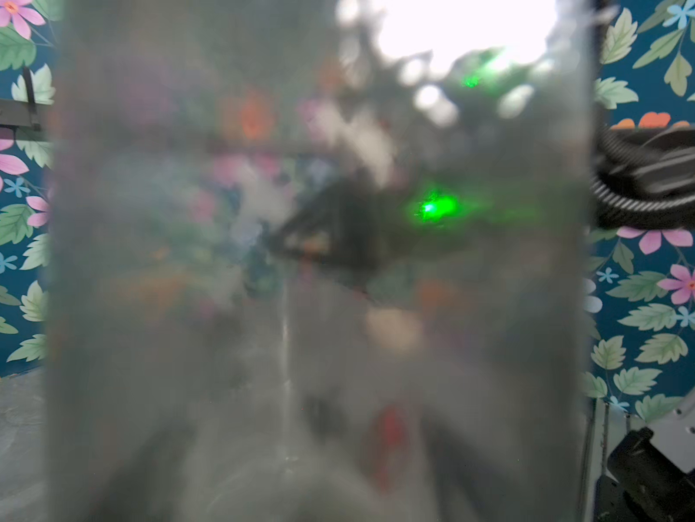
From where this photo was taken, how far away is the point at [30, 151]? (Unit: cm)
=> 38.6 centimetres
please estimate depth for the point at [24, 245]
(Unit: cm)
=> 40.8 centimetres
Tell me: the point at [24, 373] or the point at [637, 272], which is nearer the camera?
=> The point at [24, 373]
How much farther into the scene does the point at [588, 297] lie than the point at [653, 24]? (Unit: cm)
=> 10.7 centimetres
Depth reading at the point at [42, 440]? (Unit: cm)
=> 34.2 centimetres
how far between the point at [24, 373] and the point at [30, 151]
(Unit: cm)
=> 34.2 centimetres
